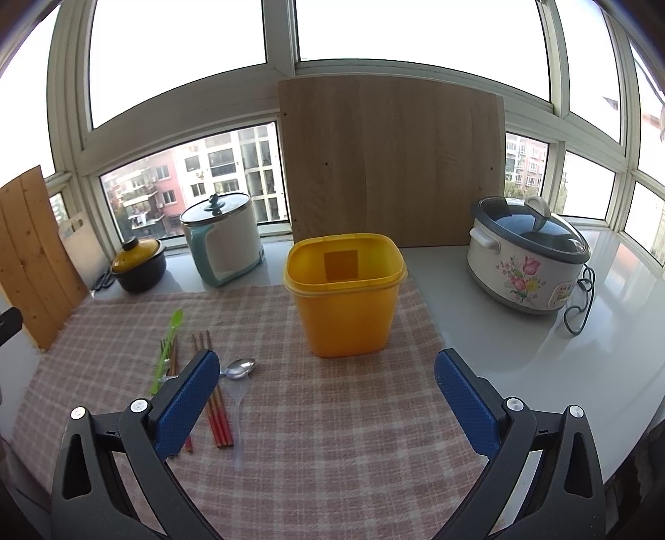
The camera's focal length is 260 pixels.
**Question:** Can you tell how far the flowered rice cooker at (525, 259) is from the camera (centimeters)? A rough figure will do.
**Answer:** 32cm

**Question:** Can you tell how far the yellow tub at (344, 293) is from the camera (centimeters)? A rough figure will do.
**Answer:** 27cm

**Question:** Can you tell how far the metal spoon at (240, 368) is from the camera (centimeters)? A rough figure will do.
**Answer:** 33cm

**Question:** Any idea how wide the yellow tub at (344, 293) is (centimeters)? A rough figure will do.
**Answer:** 12cm

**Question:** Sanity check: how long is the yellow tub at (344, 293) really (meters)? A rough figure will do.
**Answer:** 0.17m

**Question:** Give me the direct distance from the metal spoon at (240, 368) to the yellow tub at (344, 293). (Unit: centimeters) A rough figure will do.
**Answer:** 19cm

